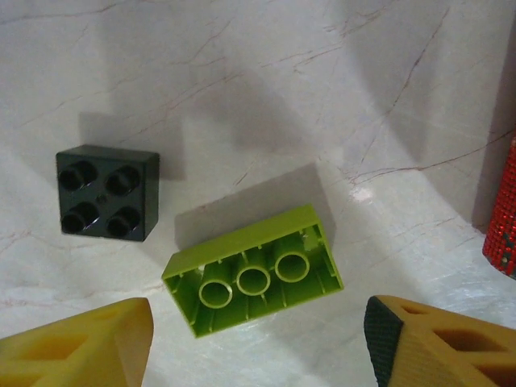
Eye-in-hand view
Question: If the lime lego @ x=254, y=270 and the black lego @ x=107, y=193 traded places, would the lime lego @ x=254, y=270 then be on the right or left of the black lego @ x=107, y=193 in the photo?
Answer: Left.

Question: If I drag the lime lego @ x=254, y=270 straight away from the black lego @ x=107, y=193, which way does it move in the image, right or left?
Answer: Right.

